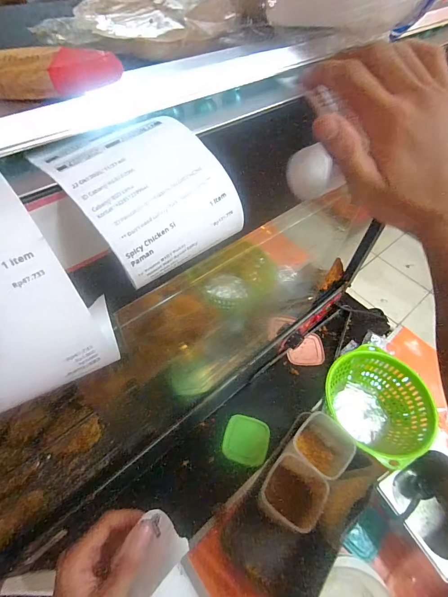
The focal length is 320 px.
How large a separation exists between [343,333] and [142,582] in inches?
29.50

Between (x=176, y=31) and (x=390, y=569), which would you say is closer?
(x=176, y=31)

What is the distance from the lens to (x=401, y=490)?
671 mm

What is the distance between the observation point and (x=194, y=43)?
0.249 meters

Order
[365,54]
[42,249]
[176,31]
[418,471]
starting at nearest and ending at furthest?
[42,249], [365,54], [176,31], [418,471]

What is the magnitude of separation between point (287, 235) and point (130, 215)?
94.4 centimetres

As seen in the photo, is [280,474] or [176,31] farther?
[280,474]

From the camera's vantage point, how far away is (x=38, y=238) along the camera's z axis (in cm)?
13.8

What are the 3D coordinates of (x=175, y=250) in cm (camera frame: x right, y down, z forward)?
(-2.7, -2.7, 18.0)

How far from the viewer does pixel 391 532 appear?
1.899 feet

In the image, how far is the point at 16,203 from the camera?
0.140 metres

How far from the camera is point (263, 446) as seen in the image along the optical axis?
0.701m

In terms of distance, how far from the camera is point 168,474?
657mm

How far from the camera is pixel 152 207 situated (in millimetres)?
164

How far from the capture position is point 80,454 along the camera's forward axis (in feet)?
1.771

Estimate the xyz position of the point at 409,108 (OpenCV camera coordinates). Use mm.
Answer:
(117, -120, 202)

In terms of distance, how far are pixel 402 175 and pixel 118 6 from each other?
0.270 m

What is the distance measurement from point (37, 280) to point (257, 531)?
64.2 cm

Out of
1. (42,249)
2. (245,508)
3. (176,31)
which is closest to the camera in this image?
(42,249)

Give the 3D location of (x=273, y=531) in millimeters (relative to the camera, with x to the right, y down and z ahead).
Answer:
(90, 422, 581)

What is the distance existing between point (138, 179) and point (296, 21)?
0.169 m

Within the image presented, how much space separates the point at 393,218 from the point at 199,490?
2.118 feet

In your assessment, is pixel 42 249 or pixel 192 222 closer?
pixel 42 249
